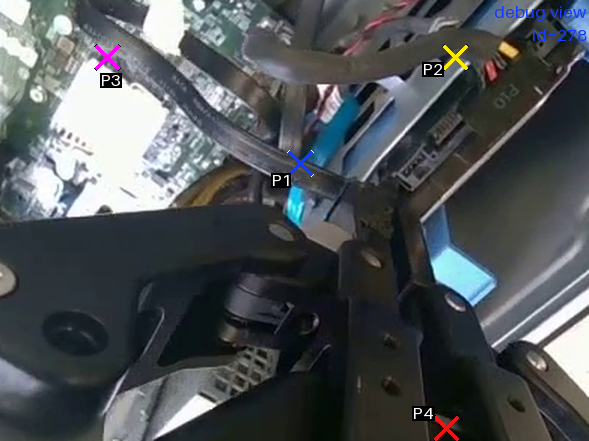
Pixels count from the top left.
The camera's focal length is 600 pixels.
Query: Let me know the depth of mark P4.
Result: Looks like 87 mm.
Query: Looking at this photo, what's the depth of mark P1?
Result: Close to 146 mm.
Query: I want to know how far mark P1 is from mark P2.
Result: 58 mm
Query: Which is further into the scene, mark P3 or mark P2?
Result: Mark P3 is more distant.
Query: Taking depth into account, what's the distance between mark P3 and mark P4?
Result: Close to 264 mm.
